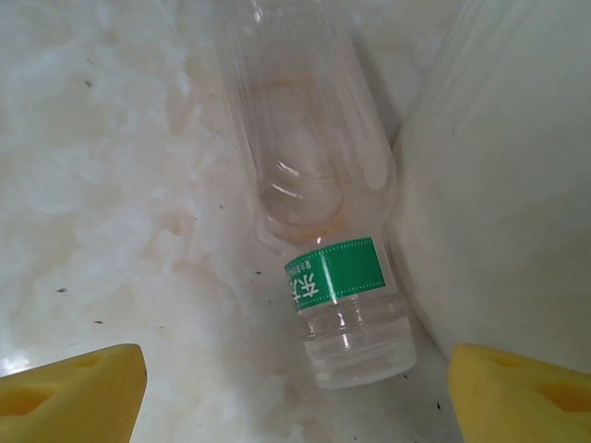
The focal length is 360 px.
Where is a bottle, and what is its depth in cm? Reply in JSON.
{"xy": [319, 161], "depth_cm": 19.2}
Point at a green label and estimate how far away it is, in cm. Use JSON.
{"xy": [333, 272], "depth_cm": 12.6}
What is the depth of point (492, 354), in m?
0.082
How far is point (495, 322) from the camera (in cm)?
11.8
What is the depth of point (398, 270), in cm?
17.3
